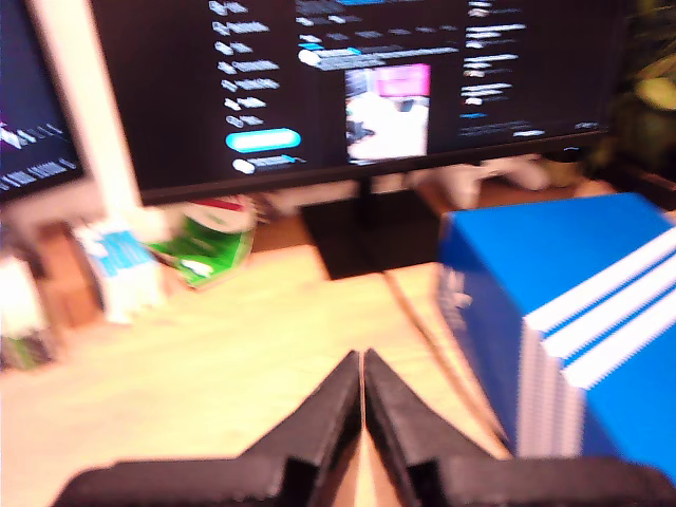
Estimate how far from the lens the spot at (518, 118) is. 55.5 centimeters
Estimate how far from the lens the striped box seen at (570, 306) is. 34.6 centimeters
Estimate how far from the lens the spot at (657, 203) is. 69.2 centimeters
